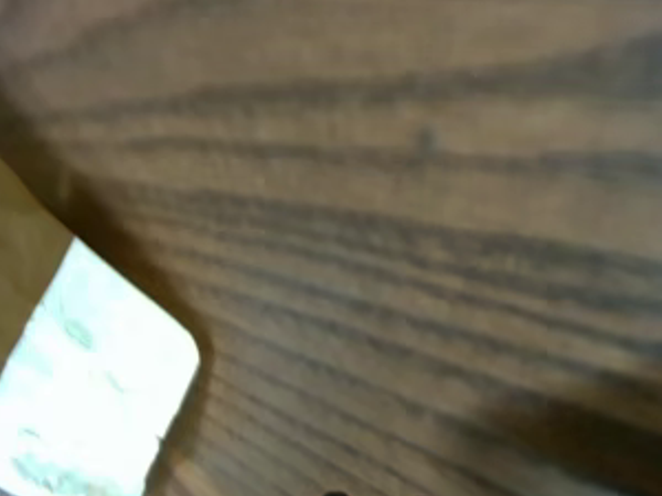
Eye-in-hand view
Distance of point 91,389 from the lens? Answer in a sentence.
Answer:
In this image, the depth of point 91,389 is roughly 6.9 in.
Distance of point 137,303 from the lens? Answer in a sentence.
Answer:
In this image, the depth of point 137,303 is roughly 6.6 in.
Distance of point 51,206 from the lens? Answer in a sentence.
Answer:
In this image, the depth of point 51,206 is roughly 8.8 in.
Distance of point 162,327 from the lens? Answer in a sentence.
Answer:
In this image, the depth of point 162,327 is roughly 6.5 in.
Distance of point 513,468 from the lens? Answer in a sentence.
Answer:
In this image, the depth of point 513,468 is roughly 4.1 in.
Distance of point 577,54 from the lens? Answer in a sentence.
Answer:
In this image, the depth of point 577,54 is roughly 3.2 in.
